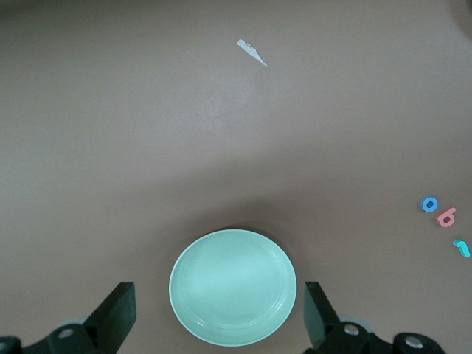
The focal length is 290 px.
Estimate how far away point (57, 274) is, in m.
0.453
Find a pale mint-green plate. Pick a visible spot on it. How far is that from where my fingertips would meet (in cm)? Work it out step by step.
Where the fingertips would meet: pixel (220, 288), depth ≈ 16.4 cm
Pale mint-green plate: pixel (233, 283), depth ≈ 46.1 cm
Forward = object depth - fingertip depth = 46.1 - 16.4 = 29.7 cm
Right of the fingertips ≈ 0.3 cm
Down from the fingertips ≈ 10.5 cm
Distance = sqrt(forward^2 + right^2 + down^2) = sqrt(29.7^2 + 0.3^2 + 10.5^2) = 31.5 cm
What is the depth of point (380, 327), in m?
0.487
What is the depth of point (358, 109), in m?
0.428
